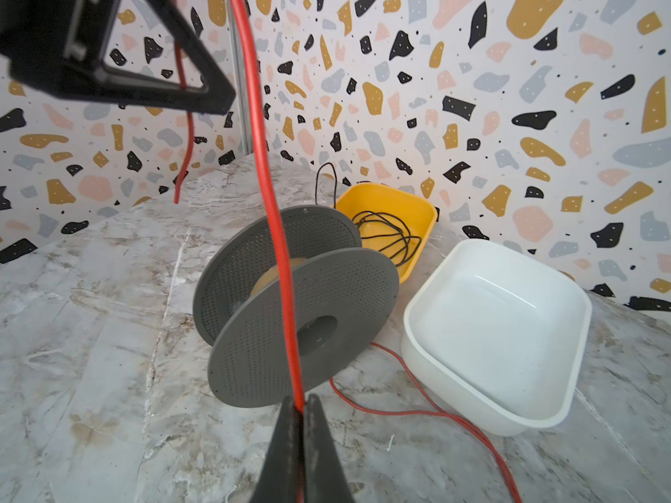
> Does the grey perforated spool at (347,281) appear on the right-hand side relative to the gripper?
yes
> For alignment with the white tub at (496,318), what lateral step should the arm take? (Unit: cm)
right 28.5cm
> Still short of the grey perforated spool at (347,281) after the jaws advance 30cm straight ahead?
no
> Quick check: fingertips to the white tub, along the approach axis, how far? (Unit: cm)
25.6cm
